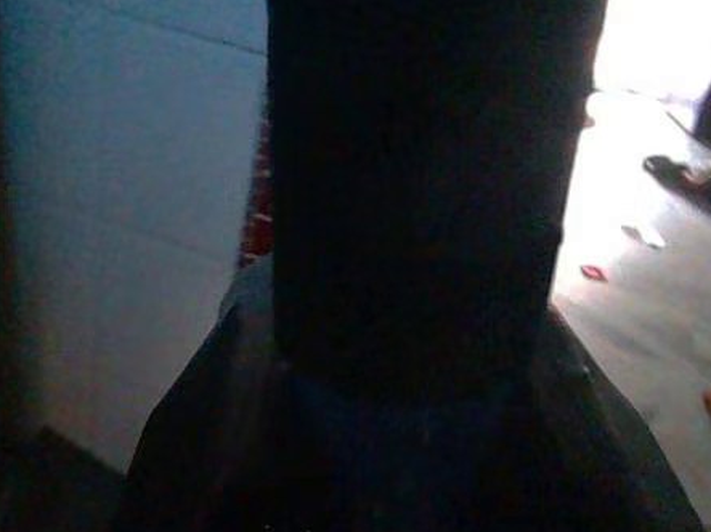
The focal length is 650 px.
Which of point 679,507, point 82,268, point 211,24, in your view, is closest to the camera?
point 679,507

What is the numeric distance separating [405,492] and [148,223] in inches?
26.60

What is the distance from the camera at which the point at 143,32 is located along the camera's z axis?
1.971 feet

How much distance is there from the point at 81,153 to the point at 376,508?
698 millimetres

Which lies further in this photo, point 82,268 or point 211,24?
point 82,268

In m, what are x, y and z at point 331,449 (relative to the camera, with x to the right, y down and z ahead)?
(-0.002, 0.018, 0.063)

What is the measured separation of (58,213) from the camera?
0.728m

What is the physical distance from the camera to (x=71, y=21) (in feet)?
2.021

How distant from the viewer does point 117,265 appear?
73.7 cm

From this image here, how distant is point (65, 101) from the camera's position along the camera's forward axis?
0.658 meters

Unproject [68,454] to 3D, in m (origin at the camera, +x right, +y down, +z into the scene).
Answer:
(-0.399, 0.262, 0.899)

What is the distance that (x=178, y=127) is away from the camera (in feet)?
2.081

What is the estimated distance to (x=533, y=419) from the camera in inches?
2.55

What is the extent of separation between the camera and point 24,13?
0.624 meters

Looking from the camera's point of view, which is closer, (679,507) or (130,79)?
(679,507)

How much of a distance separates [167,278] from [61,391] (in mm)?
279

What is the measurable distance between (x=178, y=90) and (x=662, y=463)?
0.616m

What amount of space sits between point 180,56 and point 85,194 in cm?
20.5

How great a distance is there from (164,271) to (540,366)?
69.4 centimetres

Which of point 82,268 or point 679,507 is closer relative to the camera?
point 679,507

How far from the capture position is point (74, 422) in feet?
2.903

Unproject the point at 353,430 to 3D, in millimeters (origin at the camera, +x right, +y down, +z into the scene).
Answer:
(0, 16, 63)

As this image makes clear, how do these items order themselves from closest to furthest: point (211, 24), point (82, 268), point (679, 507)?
1. point (679, 507)
2. point (211, 24)
3. point (82, 268)
